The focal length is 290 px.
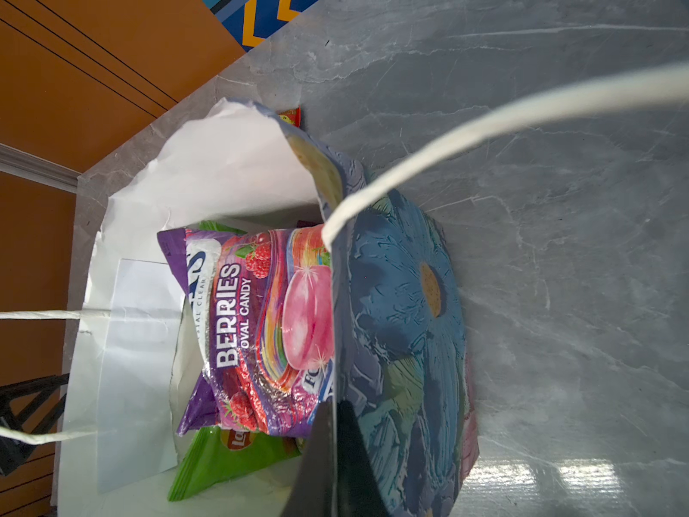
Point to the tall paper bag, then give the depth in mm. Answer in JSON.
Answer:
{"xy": [404, 313], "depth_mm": 163}

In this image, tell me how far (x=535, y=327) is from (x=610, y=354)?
0.057 m

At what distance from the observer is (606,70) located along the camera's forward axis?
11.77 inches

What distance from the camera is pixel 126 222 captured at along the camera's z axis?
0.211m

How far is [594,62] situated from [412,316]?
34.0 centimetres

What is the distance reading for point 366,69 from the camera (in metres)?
0.421

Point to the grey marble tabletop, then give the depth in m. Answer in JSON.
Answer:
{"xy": [602, 269], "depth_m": 0.277}

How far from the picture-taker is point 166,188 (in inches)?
7.47

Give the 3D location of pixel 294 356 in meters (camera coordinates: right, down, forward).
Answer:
(-0.026, 0.047, 0.152)

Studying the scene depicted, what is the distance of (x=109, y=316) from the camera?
22.3cm

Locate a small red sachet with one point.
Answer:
(290,118)

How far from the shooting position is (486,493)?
28.6cm

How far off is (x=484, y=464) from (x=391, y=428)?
9.04 inches

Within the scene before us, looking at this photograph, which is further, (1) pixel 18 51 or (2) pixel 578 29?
(1) pixel 18 51

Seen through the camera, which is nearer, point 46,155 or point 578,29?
point 578,29

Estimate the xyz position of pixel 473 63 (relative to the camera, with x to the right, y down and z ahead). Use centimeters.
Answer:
(15.8, -22.5, 35.6)

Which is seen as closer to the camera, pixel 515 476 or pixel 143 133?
pixel 515 476

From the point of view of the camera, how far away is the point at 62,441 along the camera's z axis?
208 millimetres

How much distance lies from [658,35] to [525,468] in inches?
16.00

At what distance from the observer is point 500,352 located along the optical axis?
0.299 meters

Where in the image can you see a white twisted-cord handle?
[513,116]
